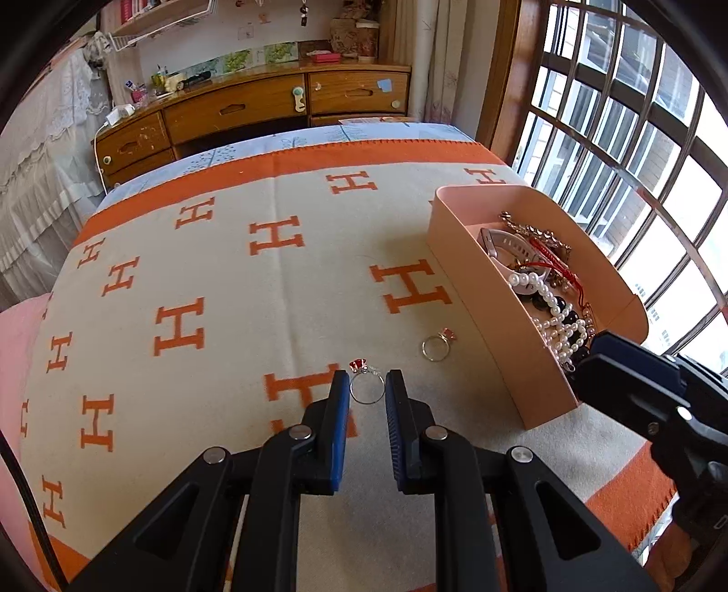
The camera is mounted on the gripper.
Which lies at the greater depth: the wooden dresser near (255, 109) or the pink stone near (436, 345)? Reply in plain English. I'd go with the wooden dresser.
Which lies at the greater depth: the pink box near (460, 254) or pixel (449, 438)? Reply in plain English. I'd go with the pink box near (460, 254).
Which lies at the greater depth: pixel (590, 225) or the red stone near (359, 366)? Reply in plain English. I'd go with pixel (590, 225).
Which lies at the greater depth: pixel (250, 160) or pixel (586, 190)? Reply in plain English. I'd go with pixel (586, 190).
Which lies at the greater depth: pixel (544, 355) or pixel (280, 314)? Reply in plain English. I'd go with pixel (280, 314).
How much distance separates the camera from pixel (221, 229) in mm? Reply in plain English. 235 millimetres.
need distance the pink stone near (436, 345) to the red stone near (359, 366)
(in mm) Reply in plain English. Roughly 50 millimetres.
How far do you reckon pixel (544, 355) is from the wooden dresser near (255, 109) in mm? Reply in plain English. I get 980 millimetres.
